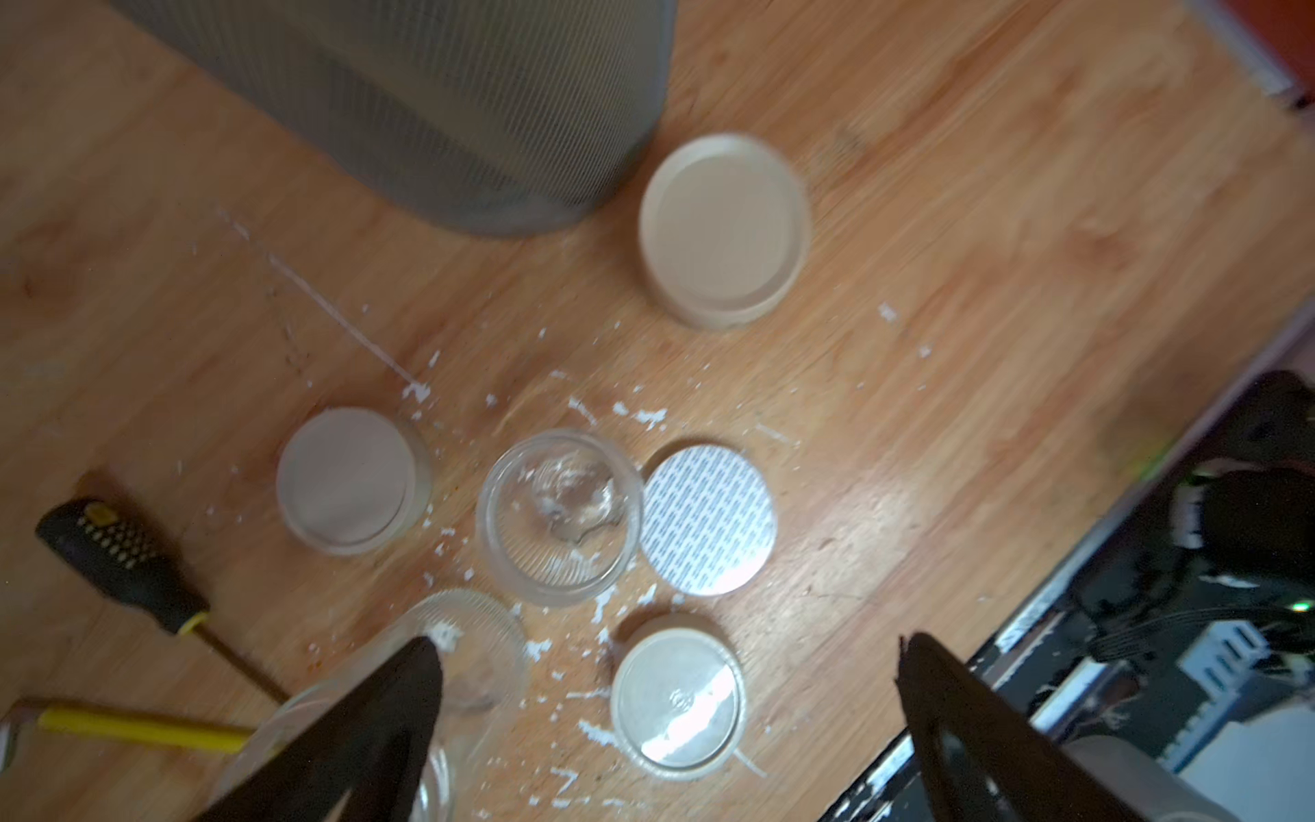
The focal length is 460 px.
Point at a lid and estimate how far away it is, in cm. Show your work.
Pixel: (723, 212)
Edges: (641, 252), (808, 206)
Size in pixels = sqrt((808 - 641)^2 + (252 - 206)^2) = 173 px
True size ≈ 8.0 cm
Distance from the camera = focal length * true size / size in pixels = 460 * 8.0 / 173 = 21.3 cm
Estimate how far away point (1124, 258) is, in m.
0.301
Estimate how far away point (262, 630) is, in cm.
27.8
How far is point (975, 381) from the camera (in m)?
0.295
